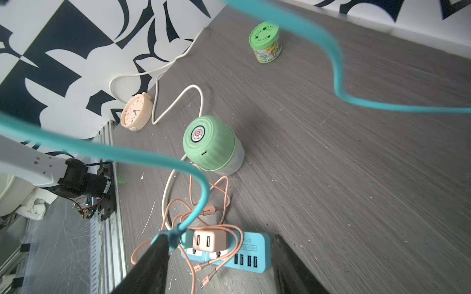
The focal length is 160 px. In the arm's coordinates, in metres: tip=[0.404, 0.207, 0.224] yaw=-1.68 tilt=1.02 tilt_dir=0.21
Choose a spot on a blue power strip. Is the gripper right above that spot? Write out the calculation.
Blue power strip: pixel (252, 258)
Spot straight below the gripper: (286, 241)
Gap right in the image ≈ -0.046 m
Gap up in the image ≈ -0.022 m
Image right, in the arm's axes = (cos(yaw), sin(yaw)) = (cos(-1.68), sin(-1.68)) = (-0.109, -0.994)
Image up, in the arm's axes = (-sin(yaw), cos(yaw)) = (0.994, -0.109)
Move = gap right × image right + gap up × image up = -0.046 × (-0.109, -0.994) + (-0.022) × (0.994, -0.109) = (-0.017, 0.048) m
New position = tip + move = (0.404, 0.207) + (-0.017, 0.048) = (0.387, 0.255) m
Distance to move = √((-0.017)² + 0.048²) = 0.051 m
Lined up (within 0.02 m)? 0.051 ≥ 0.02, so no
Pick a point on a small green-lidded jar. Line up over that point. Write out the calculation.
Small green-lidded jar: pixel (264, 39)
Spot straight below the gripper: (286, 241)
Gap right in the image ≈ 0.018 m (measured in the arm's xy plane; from this camera angle, the point appears left of the landing spot)
Gap up in the image ≈ 0.366 m
Image right, in the arm's axes = (cos(yaw), sin(yaw)) = (cos(-1.68), sin(-1.68)) = (-0.109, -0.994)
Image up, in the arm's axes = (-sin(yaw), cos(yaw)) = (0.994, -0.109)
Move = gap right × image right + gap up × image up = 0.018 × (-0.109, -0.994) + 0.366 × (0.994, -0.109) = (0.362, -0.058) m
New position = tip + move = (0.404, 0.207) + (0.362, -0.058) = (0.766, 0.149) m
Distance to move = √(0.362² + (-0.058)²) = 0.367 m
Lined up to begin with (within 0.02 m)? 0.367 ≥ 0.02, so no
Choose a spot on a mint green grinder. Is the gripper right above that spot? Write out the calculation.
Mint green grinder: pixel (213, 148)
Spot straight below the gripper: (286, 241)
Gap right in the image ≈ -0.076 m
Gap up in the image ≈ 0.119 m
Image right, in the arm's axes = (cos(yaw), sin(yaw)) = (cos(-1.68), sin(-1.68)) = (-0.109, -0.994)
Image up, in the arm's axes = (-sin(yaw), cos(yaw)) = (0.994, -0.109)
Move = gap right × image right + gap up × image up = -0.076 × (-0.109, -0.994) + 0.119 × (0.994, -0.109) = (0.127, 0.063) m
New position = tip + move = (0.404, 0.207) + (0.127, 0.063) = (0.531, 0.270) m
Distance to move = √(0.127² + 0.063²) = 0.142 m
Lined up (within 0.02 m)? 0.142 ≥ 0.02, so no
